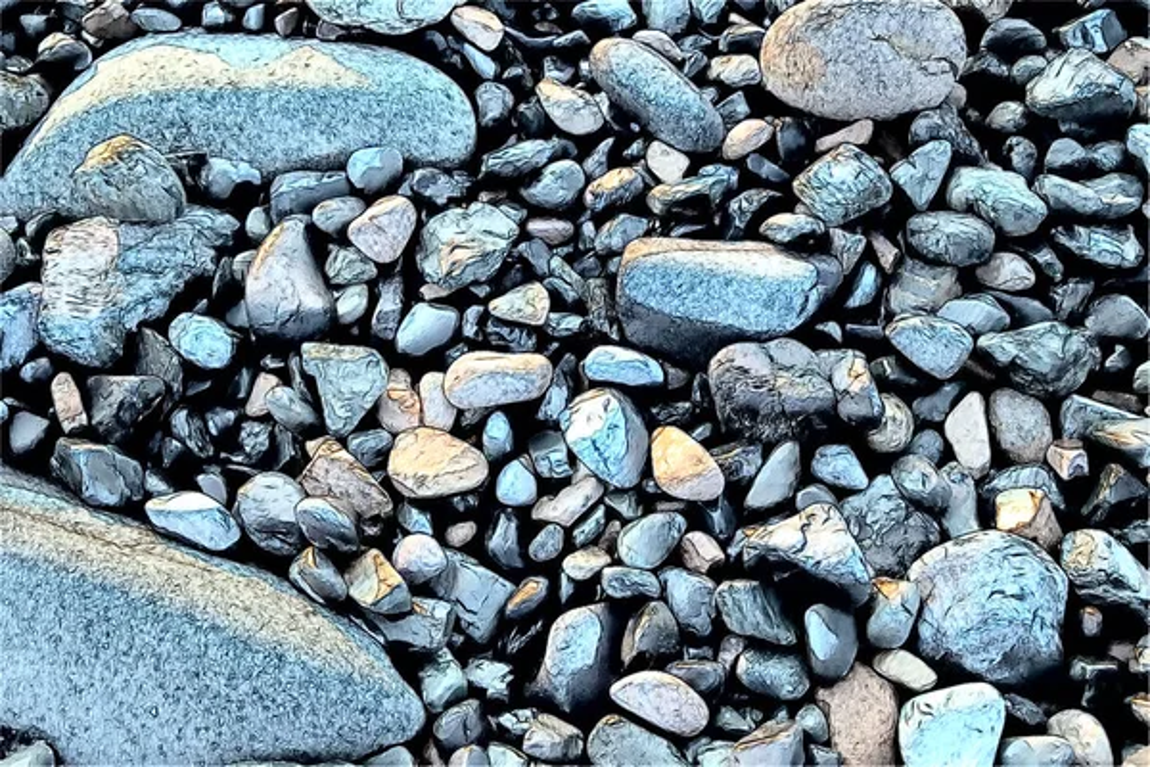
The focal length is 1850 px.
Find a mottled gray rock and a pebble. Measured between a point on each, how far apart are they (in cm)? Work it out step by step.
Mottled gray rock: pixel (715, 294), depth ≈ 80.9 cm
Pebble: pixel (194, 520), depth ≈ 77.7 cm
Offset across the image ≈ 24.2 cm
Depth offset = 80.9 - 77.7 = 3.2 cm
Straight-line distance = sqrt(offset across the image^2 + depth offset^2) = sqrt(24.2^2 + 3.2^2) = 24.4 cm
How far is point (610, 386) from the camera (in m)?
0.811
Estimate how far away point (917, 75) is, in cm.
84.8
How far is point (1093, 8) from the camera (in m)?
0.897
